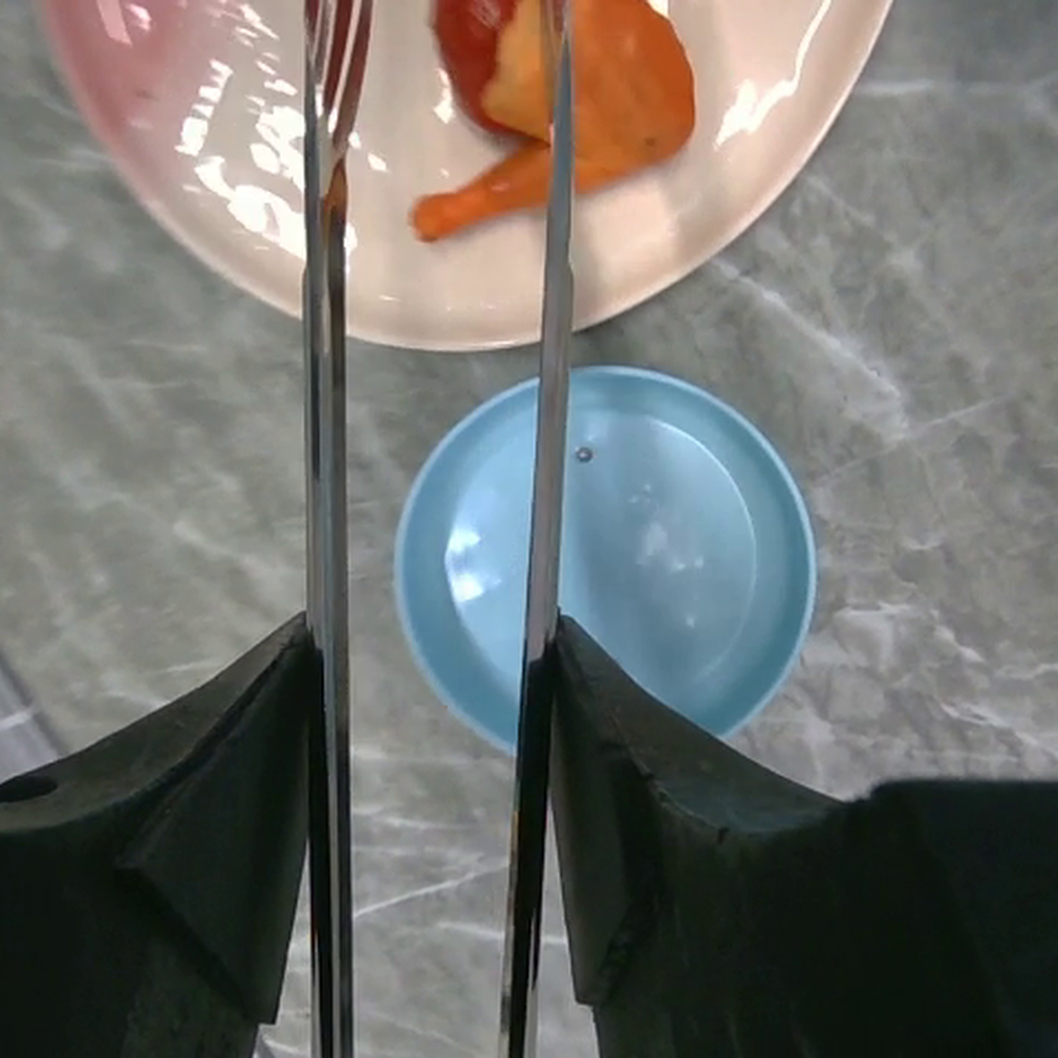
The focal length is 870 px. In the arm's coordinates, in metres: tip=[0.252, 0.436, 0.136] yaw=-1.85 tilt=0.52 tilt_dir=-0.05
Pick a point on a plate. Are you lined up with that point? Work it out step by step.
Plate: pixel (186, 87)
Spot straight below the gripper: (500, 452)
Offset right in the picture ≈ -0.083 m
Offset up in the picture ≈ 0.097 m
Picture right, in the arm's axes = (cos(yaw), sin(yaw)) = (cos(-1.85), sin(-1.85)) = (-0.276, -0.961)
Picture up, in the arm's axes = (-sin(yaw), cos(yaw)) = (0.961, -0.276)
Move = offset right · picture right + offset up · picture up = -0.083 · (-0.276, -0.961) + 0.097 · (0.961, -0.276) = (0.116, 0.053) m
Goal = tip + move = (0.252, 0.436) + (0.116, 0.053) = (0.368, 0.489) m
Distance to move = √(0.116² + 0.053²) = 0.128 m
Lined up (within 0.02 m)? 0.128 ≥ 0.02, so no
